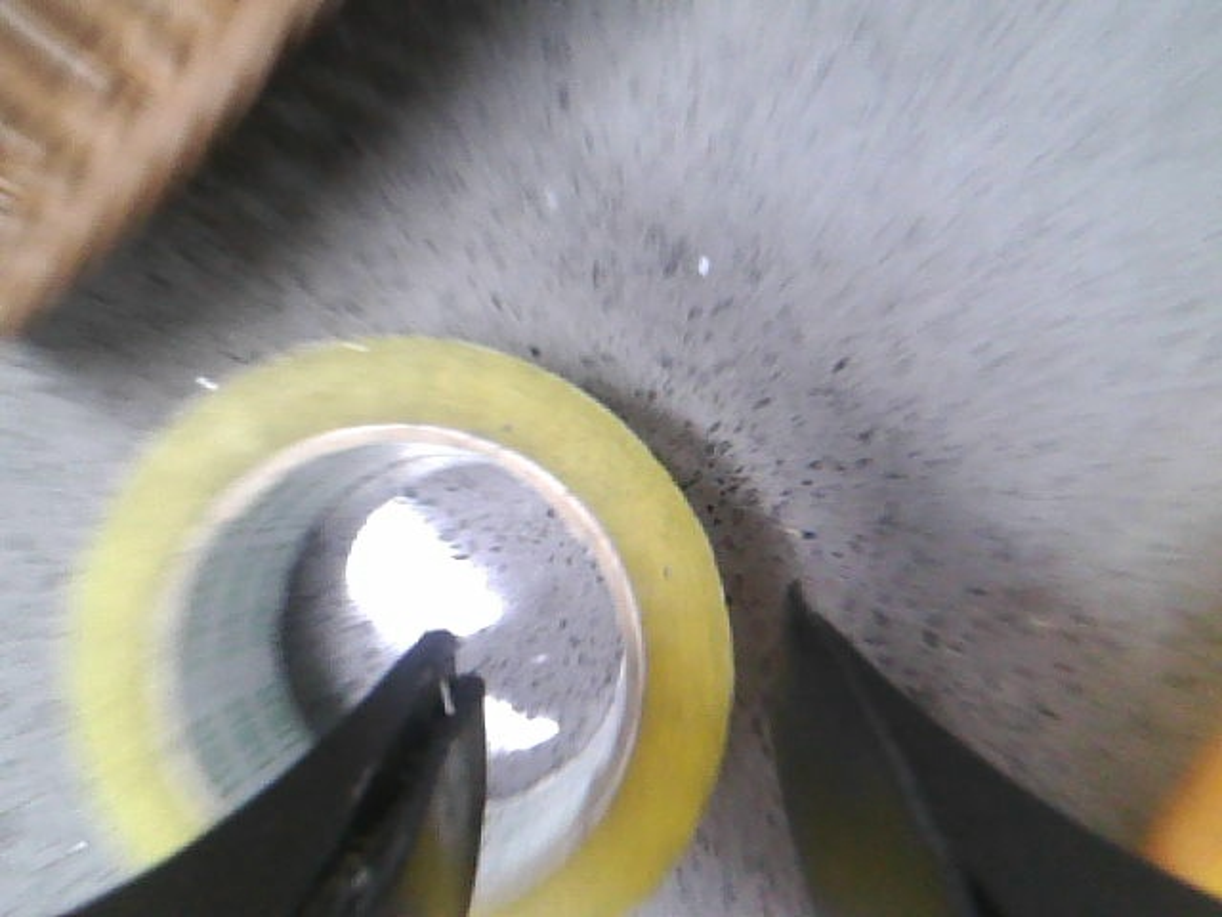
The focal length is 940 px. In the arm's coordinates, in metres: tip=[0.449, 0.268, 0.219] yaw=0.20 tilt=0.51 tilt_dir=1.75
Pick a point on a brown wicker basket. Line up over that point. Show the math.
Brown wicker basket: at (117, 86)
Spot straight below the gripper: (624, 664)
Gap right in the image ≈ -0.076 m
Gap up in the image ≈ 0.090 m
Image right, in the arm's axes = (cos(yaw), sin(yaw)) = (cos(0.20), sin(0.20)) = (0.980, 0.199)
Image up, in the arm's axes = (-sin(yaw), cos(yaw)) = (-0.199, 0.980)
Move = gap right × image right + gap up × image up = -0.076 × (0.980, 0.199) + 0.090 × (-0.199, 0.980) = (-0.092, 0.073) m
Target = tip + move = (0.449, 0.268) + (-0.092, 0.073) = (0.357, 0.341) m
Length of the move = √((-0.092)² + 0.073²) = 0.117 m
Lined up before the move (within 0.02 m)? 0.117 ≥ 0.02, so no
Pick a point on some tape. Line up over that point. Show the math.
Tape: at (472, 390)
Spot straight below the gripper: (624, 664)
Gap right in the image ≈ -0.024 m
Gap up in the image ≈ 0.047 m
Image right, in the arm's axes = (cos(yaw), sin(yaw)) = (cos(0.20), sin(0.20)) = (0.980, 0.199)
Image up, in the arm's axes = (-sin(yaw), cos(yaw)) = (-0.199, 0.980)
Move = gap right × image right + gap up × image up = -0.024 × (0.980, 0.199) + 0.047 × (-0.199, 0.980) = (-0.033, 0.041) m
Target = tip + move = (0.449, 0.268) + (-0.033, 0.041) = (0.416, 0.309) m
Length of the move = √((-0.033)² + 0.041²) = 0.053 m
Lined up before the move (within 0.02 m)? 0.053 ≥ 0.02, so no
